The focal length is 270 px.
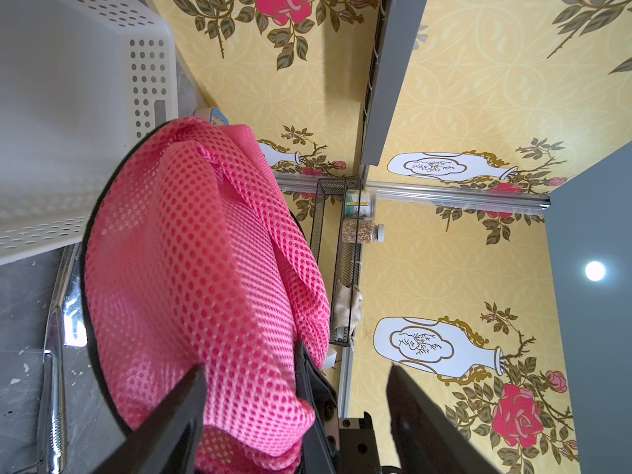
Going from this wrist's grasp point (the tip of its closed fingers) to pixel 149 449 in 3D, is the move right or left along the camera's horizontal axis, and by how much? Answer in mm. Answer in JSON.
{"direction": "left", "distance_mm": 30}

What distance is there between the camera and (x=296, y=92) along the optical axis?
1.946ft

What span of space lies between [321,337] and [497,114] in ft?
2.159

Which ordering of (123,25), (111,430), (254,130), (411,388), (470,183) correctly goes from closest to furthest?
(411,388)
(123,25)
(111,430)
(254,130)
(470,183)

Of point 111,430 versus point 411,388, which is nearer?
point 411,388

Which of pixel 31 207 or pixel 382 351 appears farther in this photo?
pixel 382 351

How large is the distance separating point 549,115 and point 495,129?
0.091 metres

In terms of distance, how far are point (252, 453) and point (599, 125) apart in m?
0.852

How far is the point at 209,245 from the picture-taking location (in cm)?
9.4

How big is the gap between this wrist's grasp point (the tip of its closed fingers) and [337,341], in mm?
620

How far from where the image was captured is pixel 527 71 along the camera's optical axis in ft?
1.675

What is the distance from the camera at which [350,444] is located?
0.639 ft

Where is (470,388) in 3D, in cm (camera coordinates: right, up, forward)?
(40.0, -37.0, 74.4)

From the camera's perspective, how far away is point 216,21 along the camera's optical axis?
18.10 inches

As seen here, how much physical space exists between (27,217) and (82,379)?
23.4 centimetres

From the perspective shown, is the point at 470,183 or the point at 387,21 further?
the point at 470,183

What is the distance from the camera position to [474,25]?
443 mm

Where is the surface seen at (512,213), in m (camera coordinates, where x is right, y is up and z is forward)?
(0.613, 0.070, 0.894)

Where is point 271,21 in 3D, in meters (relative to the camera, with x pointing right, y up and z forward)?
(-0.080, 0.358, 0.455)

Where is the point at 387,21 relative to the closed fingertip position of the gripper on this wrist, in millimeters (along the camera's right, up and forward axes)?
(85, 269, 197)

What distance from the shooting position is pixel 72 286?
12.36 inches

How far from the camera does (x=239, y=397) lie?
0.095 meters

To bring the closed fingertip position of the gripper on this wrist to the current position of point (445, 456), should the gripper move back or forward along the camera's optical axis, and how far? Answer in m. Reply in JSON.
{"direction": "back", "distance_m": 0.032}

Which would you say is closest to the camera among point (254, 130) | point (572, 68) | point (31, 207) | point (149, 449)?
point (149, 449)

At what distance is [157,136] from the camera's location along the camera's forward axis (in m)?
0.115

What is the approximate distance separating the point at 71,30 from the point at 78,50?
0.019 m

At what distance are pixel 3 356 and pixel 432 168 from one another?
3.035 feet
